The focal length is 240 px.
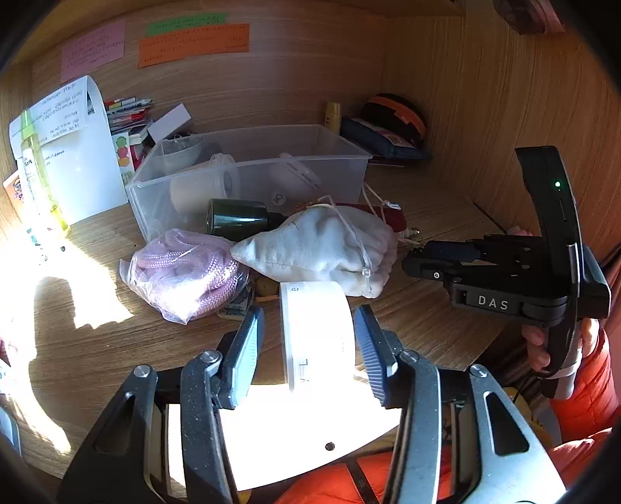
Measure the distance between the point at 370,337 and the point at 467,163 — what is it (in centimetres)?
41.8

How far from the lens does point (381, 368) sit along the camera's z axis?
0.074 metres

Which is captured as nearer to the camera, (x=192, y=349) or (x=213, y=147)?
(x=192, y=349)

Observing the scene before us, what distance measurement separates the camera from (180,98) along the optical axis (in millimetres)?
326

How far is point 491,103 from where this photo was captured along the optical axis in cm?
25.5

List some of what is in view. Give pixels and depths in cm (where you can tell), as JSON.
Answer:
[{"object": "dark green bottle", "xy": [237, 219], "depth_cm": 19.8}, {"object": "white drawstring pouch", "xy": [322, 248], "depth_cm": 15.5}, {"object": "white jar", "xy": [316, 333], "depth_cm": 10.7}, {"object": "clear bin", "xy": [248, 175]}, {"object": "bagged pink rope", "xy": [186, 271]}]

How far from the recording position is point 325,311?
4.51 inches

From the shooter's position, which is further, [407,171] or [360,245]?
[407,171]

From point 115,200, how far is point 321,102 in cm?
44.9

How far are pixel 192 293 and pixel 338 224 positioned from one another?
110 mm

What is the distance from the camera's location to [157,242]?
0.188m

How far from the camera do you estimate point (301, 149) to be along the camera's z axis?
372 mm

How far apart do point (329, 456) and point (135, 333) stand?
6.63 inches

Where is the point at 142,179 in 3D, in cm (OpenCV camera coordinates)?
(-17.5, -7.5, 19.6)

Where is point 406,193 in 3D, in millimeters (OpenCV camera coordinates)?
(151, -93, 352)

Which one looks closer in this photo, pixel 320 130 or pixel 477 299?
pixel 477 299

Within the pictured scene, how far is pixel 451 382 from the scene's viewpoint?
0.064 m

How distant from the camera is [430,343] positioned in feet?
0.534
